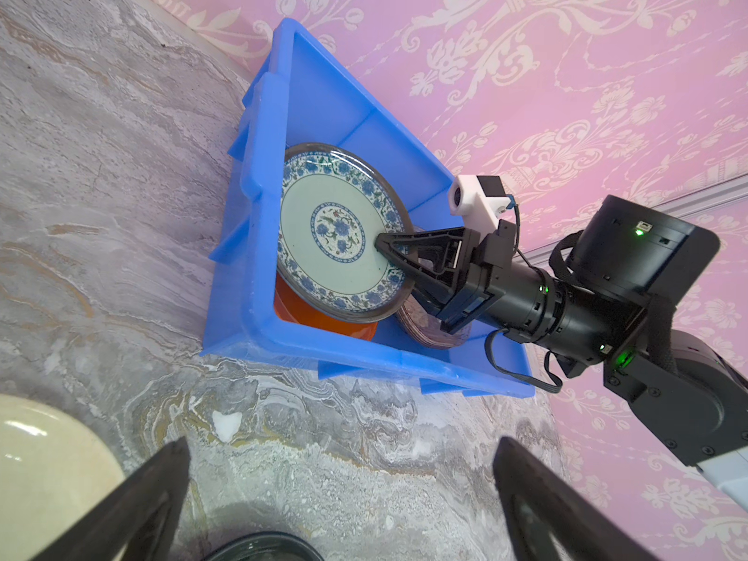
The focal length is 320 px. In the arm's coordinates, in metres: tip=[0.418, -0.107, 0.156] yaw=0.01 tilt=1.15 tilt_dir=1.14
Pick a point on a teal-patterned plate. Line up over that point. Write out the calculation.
Teal-patterned plate: at (340, 205)
Going straight down, the gripper lands at: (173, 457)
Gap right in the image ~ 0.078 m
Gap up in the image ~ 0.187 m
Image right, in the arm's axes = (cos(yaw), sin(yaw)) = (cos(0.01), sin(0.01)) = (1.000, 0.010)
Image up, in the arm's axes = (-sin(yaw), cos(yaw)) = (-0.010, 1.000)
Move = gap right * image right + gap up * image up = 0.078 * (1.000, 0.010) + 0.187 * (-0.010, 1.000) = (0.076, 0.188) m
Target = tip + move = (0.418, -0.107) + (0.076, 0.188) = (0.494, 0.081) m
Distance to move = sqrt(0.076**2 + 0.188**2) = 0.203 m
Lined up before moving (within 0.02 m)? 0.203 >= 0.02, so no
